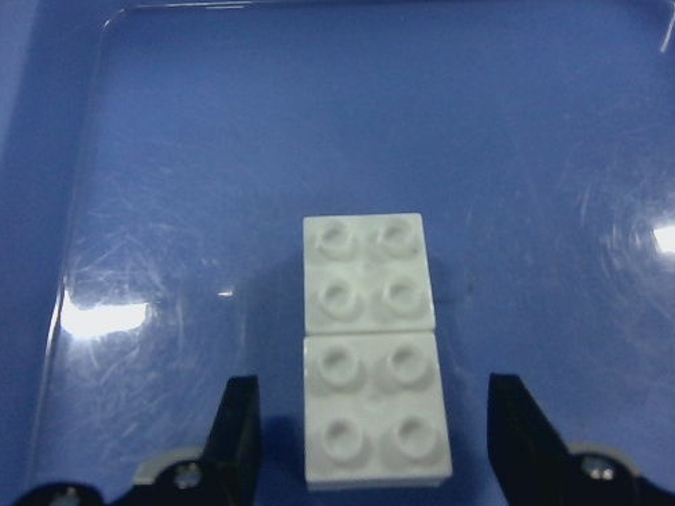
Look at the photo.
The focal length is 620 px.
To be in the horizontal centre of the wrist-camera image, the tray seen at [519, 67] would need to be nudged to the left.
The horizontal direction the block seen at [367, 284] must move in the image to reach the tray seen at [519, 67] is right.
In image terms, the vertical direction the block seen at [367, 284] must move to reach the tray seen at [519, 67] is up.
